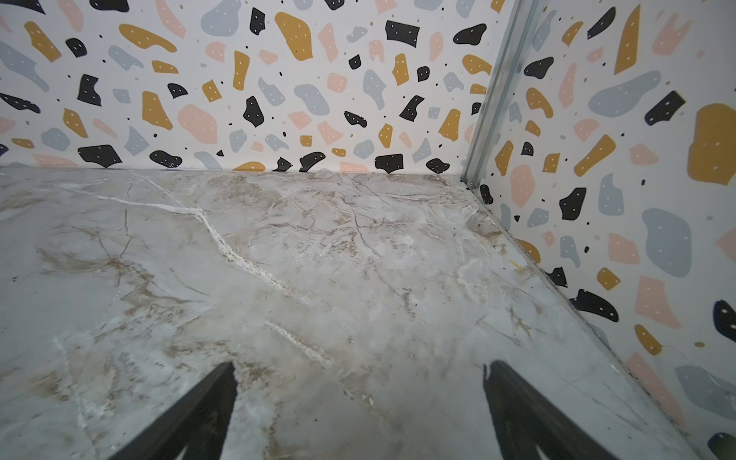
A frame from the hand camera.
Estimate the distance between the camera and point <306, 74>.
Answer:
41 cm.
Along the viewing direction, how far away is point <153, 191>?
Answer:
37 cm.
Estimate the distance between the camera and point <162, 186>.
Answer:
38 cm.
In this picture, how far from the camera is point <370, 149>?
Answer:
48 cm.
Is it point <495, 403> or point <495, 40> that's farther from the camera?
Answer:
Point <495, 40>.
Estimate depth: point <96, 78>.
Answer:
38 cm.
Find the real distance, not the image one, between point <306, 74> and point <96, 78>.
Answer:
31 cm.
